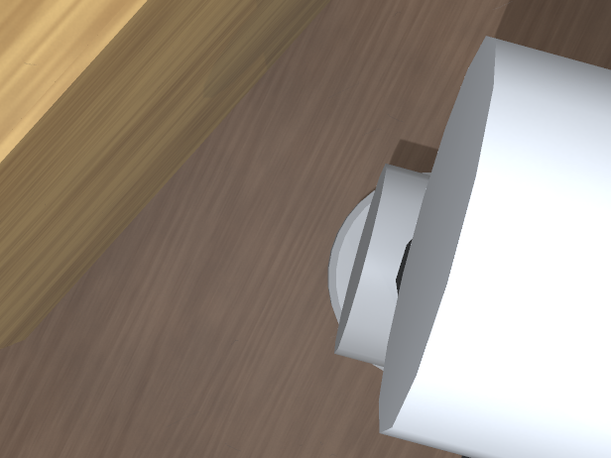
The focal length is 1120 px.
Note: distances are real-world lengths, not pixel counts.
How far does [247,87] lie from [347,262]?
114mm

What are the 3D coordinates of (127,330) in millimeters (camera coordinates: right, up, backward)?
(-102, -58, -643)

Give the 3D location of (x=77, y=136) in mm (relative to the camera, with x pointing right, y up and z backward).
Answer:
(-77, 31, -382)

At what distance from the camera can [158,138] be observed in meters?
0.51

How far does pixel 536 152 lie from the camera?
20.2cm

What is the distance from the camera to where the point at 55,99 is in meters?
0.33

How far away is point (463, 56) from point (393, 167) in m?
0.17

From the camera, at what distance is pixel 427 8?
645 millimetres

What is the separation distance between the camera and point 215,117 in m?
0.61

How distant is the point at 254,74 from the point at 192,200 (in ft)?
0.27

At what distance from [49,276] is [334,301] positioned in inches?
6.09

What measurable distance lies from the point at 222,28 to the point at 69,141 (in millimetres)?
98

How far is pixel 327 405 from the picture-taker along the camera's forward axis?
643 mm

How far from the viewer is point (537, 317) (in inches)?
7.83

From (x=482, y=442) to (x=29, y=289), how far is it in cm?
35.2

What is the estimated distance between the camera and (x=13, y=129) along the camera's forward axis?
328 mm

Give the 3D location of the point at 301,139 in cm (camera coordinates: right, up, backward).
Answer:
(-0.3, 5.1, -64.5)

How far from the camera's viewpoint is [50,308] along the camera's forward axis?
2.080 ft
